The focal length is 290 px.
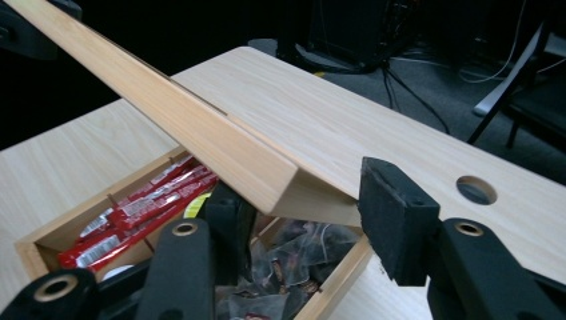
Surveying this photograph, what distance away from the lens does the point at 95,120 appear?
0.482m

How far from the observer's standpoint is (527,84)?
0.952 m

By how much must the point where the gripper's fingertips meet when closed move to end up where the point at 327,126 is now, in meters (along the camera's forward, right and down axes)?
(0.362, 0.065, -0.062)

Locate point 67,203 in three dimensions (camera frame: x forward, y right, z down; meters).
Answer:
(0.367, -0.274, 0.056)

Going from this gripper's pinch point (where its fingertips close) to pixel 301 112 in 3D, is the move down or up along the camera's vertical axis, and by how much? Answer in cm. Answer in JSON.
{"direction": "up", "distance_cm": 8.7}

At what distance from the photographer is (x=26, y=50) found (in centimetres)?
17.0

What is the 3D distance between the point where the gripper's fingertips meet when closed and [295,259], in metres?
0.158

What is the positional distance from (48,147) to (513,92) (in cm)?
123.4

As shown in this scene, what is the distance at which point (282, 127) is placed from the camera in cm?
47.1

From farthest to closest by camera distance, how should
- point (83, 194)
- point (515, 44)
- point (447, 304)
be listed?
point (515, 44) → point (83, 194) → point (447, 304)

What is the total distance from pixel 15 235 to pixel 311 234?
1.134 ft

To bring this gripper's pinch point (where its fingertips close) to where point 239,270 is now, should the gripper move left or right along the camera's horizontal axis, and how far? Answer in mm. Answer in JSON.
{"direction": "left", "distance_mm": 20}

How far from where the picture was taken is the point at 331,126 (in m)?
0.475

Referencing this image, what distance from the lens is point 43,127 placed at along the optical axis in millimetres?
909

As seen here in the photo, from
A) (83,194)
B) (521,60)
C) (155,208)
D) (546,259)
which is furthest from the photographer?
(521,60)

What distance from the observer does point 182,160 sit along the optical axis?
1.028 feet

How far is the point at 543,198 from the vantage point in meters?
0.376

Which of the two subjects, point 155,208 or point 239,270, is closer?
point 239,270

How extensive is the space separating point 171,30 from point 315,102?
2.993 ft

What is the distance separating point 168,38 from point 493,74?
1.882 meters

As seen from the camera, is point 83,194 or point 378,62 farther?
point 378,62

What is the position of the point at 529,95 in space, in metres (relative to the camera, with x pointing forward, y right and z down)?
(0.915, 0.785, -0.205)

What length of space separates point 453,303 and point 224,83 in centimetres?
55.2

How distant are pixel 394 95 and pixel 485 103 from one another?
1.524 ft

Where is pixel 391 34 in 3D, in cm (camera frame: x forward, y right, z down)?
(179.5, 68.0, -78.3)

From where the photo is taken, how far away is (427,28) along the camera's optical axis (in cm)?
183.2

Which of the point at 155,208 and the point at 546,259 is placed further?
the point at 546,259
